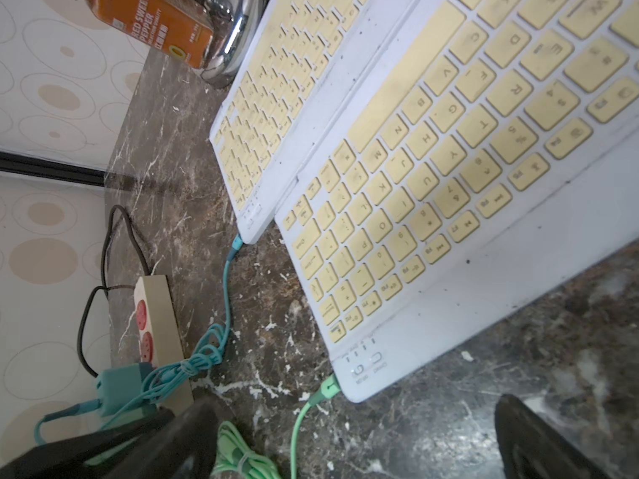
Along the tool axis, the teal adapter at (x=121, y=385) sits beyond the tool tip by 14.1 cm.
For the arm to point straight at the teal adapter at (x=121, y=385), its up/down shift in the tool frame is 16.4 cm down.
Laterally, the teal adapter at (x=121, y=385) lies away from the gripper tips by 24.9 cm left.
